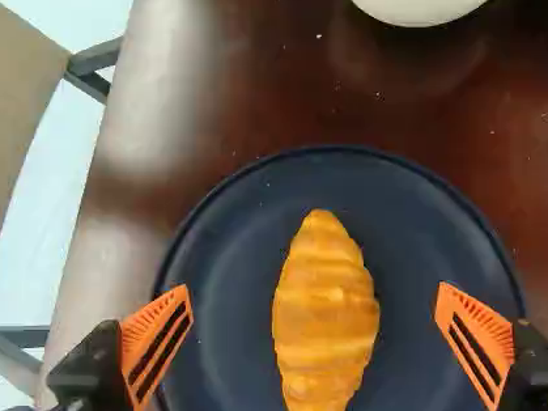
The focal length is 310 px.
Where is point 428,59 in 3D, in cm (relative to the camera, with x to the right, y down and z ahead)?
(13.0, -12.3, 25.8)

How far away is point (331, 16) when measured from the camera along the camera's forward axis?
294 millimetres

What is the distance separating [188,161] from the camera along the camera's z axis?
0.284 m

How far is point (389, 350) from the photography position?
20.0cm

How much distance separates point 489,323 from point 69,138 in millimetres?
1510

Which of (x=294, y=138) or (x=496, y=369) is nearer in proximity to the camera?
(x=496, y=369)

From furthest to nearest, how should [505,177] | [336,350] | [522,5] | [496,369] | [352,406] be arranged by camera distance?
[522,5] > [505,177] > [352,406] > [336,350] > [496,369]

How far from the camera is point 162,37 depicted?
0.332m

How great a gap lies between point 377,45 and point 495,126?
12.1 centimetres

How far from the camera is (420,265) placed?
20.9cm

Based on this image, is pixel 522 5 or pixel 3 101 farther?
pixel 3 101

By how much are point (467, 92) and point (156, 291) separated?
0.945 ft

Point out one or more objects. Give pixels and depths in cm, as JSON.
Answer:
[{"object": "croissant", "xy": [325, 323], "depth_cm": 17.3}]

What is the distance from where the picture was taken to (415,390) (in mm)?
187

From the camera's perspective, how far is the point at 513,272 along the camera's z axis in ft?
0.596

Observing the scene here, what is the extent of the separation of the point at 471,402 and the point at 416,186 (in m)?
0.147

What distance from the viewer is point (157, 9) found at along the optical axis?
0.344 metres

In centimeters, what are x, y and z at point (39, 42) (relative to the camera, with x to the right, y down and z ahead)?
(-36.4, -25.4, 55.0)
